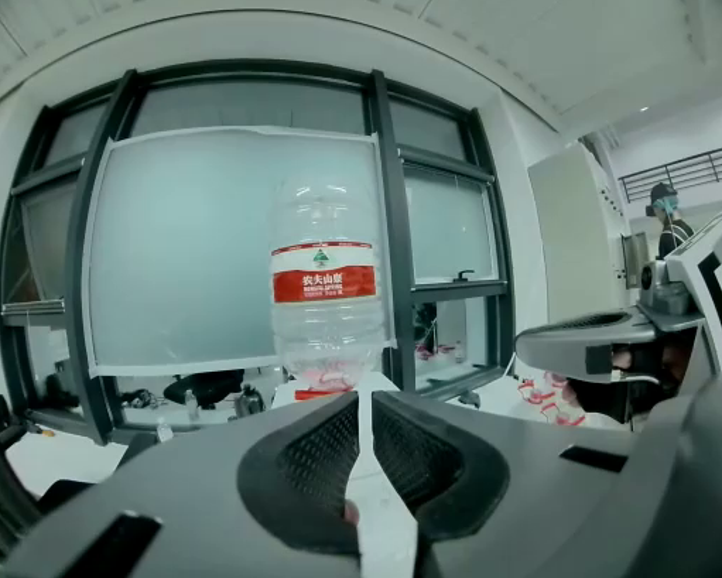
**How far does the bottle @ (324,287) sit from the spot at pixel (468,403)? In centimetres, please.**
~119.6 centimetres

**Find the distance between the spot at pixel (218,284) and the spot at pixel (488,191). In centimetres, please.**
~181.2 centimetres

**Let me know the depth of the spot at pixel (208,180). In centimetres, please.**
~82.3 centimetres

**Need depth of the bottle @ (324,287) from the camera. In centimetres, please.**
~35.3 centimetres

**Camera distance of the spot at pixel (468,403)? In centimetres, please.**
~107.6 centimetres

